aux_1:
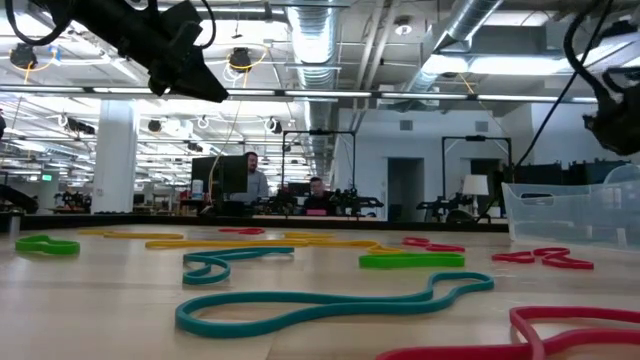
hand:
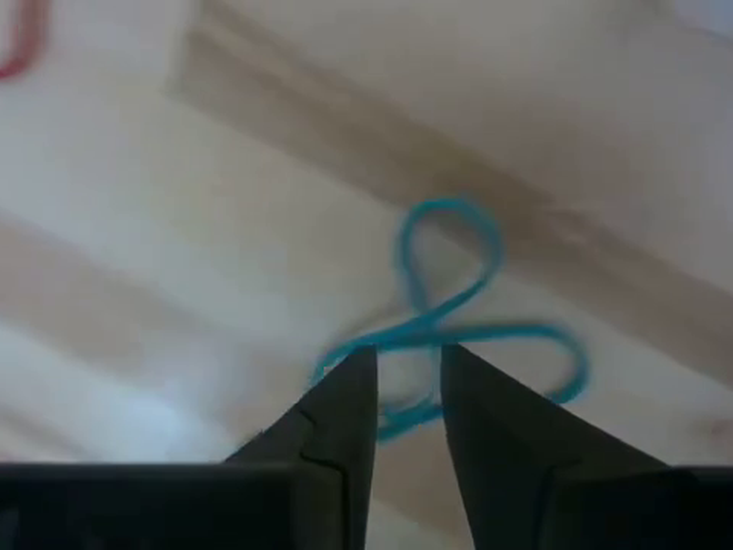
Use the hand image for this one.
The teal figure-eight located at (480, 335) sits 0.027m from the gripper's fingertips.
